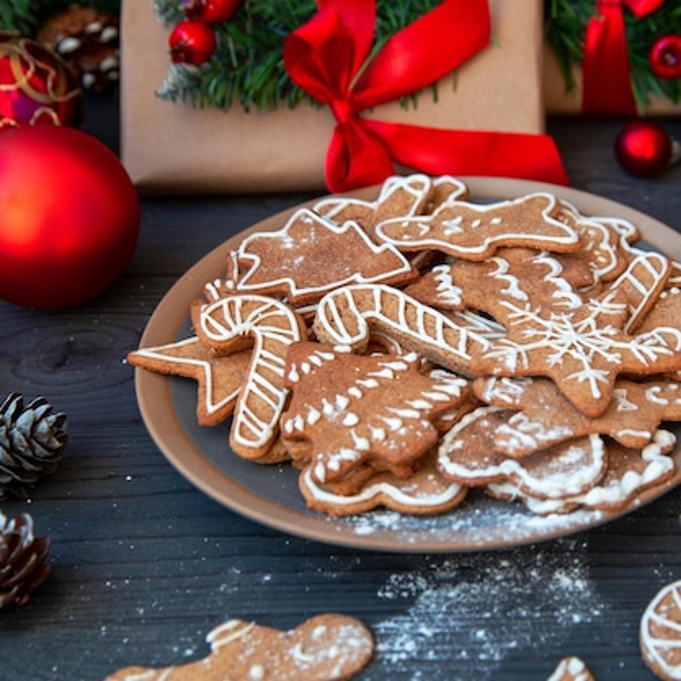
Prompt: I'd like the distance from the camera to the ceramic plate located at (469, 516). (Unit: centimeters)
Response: 57.4 cm

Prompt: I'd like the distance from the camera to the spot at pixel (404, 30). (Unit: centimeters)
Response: 75.6 cm

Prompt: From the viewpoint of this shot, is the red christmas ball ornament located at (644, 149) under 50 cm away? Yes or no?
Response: no

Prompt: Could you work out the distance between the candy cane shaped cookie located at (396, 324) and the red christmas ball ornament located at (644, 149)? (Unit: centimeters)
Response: 22.6 cm

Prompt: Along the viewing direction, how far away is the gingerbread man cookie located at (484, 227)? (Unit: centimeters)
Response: 67.9 cm

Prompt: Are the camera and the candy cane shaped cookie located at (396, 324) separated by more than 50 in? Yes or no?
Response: no

